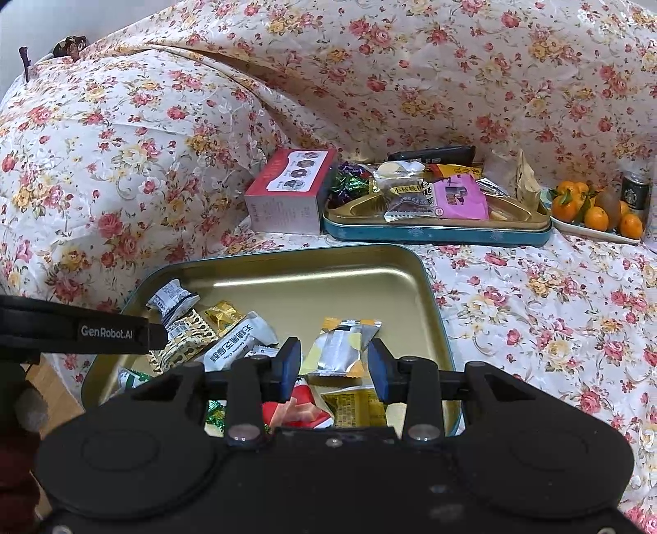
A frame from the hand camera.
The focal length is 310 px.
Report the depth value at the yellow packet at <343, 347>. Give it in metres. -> Seen from the camera, the yellow packet at <343, 347> lies at a depth of 0.233m.
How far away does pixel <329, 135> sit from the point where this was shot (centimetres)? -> The distance from the camera to pixel <329, 135> is 47.9cm.
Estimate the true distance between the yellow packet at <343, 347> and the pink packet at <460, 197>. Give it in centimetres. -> In the real scene, the yellow packet at <343, 347> and the pink packet at <460, 197> are separated by 24.3cm, point to point.
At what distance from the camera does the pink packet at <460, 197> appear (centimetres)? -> From the lens, the pink packet at <460, 197> is about 35.3cm away.
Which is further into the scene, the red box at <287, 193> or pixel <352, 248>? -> Checking the red box at <287, 193> against pixel <352, 248>, the farther from the camera turns out to be the red box at <287, 193>.
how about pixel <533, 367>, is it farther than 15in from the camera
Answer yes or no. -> no
